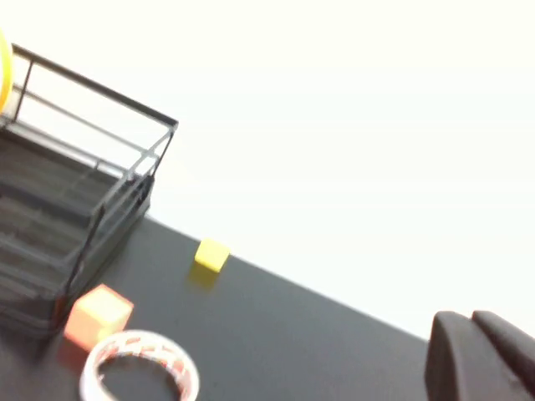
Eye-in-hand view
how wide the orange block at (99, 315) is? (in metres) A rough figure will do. 0.04 metres
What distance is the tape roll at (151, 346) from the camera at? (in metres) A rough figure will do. 0.47 metres
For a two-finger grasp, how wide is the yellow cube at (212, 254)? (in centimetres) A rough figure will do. 4 centimetres
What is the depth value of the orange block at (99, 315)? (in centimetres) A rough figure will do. 44 centimetres
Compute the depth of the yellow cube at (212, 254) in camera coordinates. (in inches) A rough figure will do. 25 inches
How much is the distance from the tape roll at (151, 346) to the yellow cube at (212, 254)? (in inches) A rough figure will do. 8 inches
